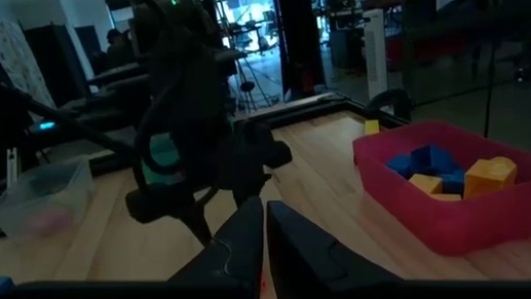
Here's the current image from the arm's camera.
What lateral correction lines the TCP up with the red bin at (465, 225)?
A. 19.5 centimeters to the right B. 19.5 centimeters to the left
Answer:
A. 19.5 centimeters to the right
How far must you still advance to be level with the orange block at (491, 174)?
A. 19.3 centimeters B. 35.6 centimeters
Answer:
A. 19.3 centimeters
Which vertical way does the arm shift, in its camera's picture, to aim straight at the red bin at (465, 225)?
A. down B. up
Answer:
A. down
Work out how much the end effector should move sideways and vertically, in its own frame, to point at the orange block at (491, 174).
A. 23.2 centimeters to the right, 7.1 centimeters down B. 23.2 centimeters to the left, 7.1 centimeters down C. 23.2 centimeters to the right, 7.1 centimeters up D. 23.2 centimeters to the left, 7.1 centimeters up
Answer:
A. 23.2 centimeters to the right, 7.1 centimeters down
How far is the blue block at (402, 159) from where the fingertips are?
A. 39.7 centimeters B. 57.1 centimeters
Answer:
A. 39.7 centimeters
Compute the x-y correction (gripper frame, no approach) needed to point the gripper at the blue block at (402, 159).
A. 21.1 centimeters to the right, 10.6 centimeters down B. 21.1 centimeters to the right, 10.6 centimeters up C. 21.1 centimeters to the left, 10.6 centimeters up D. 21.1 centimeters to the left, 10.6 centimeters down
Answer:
A. 21.1 centimeters to the right, 10.6 centimeters down
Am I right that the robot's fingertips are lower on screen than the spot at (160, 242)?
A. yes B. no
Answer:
B. no
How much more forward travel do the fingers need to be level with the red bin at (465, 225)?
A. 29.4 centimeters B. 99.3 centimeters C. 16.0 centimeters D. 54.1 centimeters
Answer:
C. 16.0 centimeters
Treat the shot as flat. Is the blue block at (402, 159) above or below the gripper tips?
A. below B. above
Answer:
B. above
